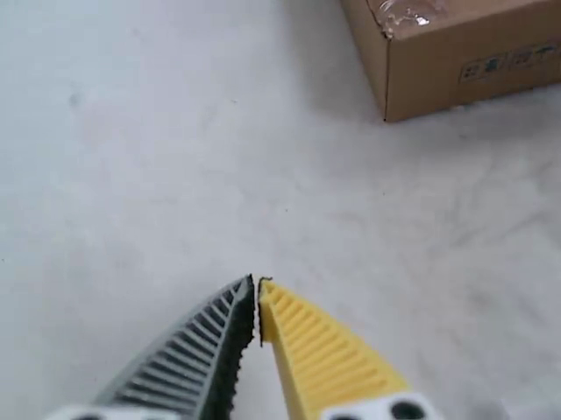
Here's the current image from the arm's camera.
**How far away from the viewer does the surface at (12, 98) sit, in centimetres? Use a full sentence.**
In this image, the depth of the surface at (12, 98) is roughly 29.5 cm.

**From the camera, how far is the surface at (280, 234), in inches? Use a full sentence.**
In this image, the depth of the surface at (280, 234) is roughly 7.8 in.

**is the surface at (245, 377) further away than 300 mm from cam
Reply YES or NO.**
NO

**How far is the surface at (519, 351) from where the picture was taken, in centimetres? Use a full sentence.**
From the lens, the surface at (519, 351) is about 15.2 cm away.

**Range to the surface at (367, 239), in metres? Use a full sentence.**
From where the picture was taken, the surface at (367, 239) is about 0.183 m away.

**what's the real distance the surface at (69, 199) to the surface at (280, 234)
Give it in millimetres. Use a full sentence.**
The straight-line distance between the surface at (69, 199) and the surface at (280, 234) is 140 mm.

